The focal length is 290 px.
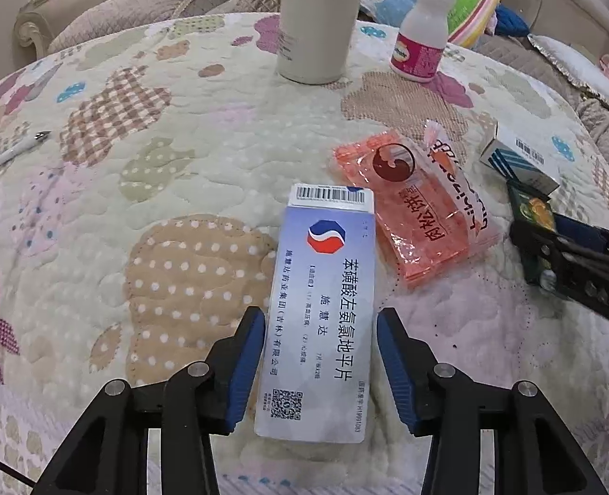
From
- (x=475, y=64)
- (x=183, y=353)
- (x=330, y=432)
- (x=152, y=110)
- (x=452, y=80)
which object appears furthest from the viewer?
(x=475, y=64)

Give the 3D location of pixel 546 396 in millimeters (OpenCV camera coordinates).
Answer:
(152, 96, 119)

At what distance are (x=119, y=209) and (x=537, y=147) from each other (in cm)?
38.1

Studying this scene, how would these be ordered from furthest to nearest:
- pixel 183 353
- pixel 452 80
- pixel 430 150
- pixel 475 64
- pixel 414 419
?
pixel 475 64 > pixel 452 80 > pixel 430 150 > pixel 183 353 > pixel 414 419

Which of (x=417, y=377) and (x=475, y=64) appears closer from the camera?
(x=417, y=377)

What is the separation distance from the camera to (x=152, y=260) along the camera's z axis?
14.6 centimetres

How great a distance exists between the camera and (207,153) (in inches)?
7.17

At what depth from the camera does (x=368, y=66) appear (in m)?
0.25

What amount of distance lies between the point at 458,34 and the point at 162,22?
795 mm

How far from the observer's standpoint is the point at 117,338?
0.13 metres

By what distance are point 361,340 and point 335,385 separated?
0.86 inches

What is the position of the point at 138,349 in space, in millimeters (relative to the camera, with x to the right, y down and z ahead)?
(-85, 52, 125)

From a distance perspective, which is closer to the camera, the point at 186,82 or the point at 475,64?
the point at 186,82

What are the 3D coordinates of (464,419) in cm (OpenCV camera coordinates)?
(3.9, 4.3, 5.5)

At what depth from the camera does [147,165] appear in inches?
6.89

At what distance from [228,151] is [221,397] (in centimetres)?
15.7

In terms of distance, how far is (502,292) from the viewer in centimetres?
15.0

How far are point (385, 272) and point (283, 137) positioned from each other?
0.11 metres

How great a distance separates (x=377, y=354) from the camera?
13.2cm

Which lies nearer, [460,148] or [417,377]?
[417,377]

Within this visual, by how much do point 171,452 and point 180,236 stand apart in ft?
0.41

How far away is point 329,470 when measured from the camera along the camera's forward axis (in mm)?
106

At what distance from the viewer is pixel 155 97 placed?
0.691 ft
